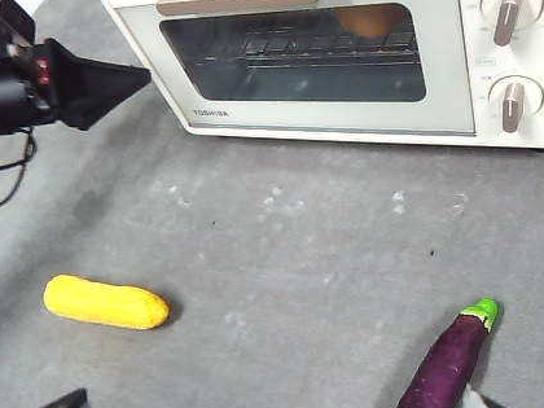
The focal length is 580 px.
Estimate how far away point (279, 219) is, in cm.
54.2
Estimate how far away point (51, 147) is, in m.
0.74
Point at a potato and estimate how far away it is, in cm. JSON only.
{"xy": [371, 21], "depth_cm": 41.7}
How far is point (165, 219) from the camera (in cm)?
59.7
